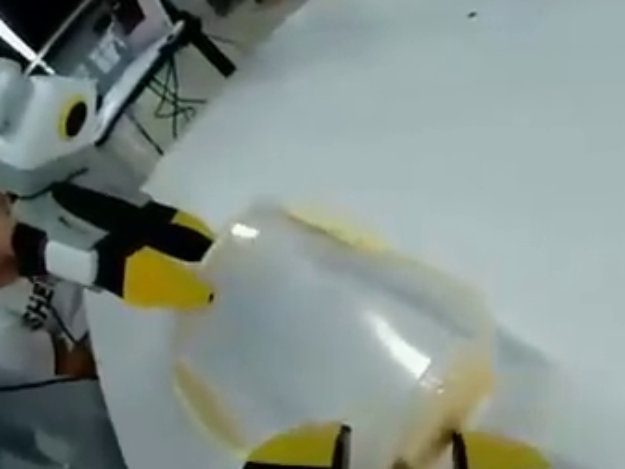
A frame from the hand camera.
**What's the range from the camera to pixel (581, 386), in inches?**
5.5 in.

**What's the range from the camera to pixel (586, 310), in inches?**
6.1 in.

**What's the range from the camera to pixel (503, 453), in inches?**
3.2 in.

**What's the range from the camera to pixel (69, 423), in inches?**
14.3 in.

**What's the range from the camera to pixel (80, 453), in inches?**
13.3 in.

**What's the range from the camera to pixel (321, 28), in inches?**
23.0 in.

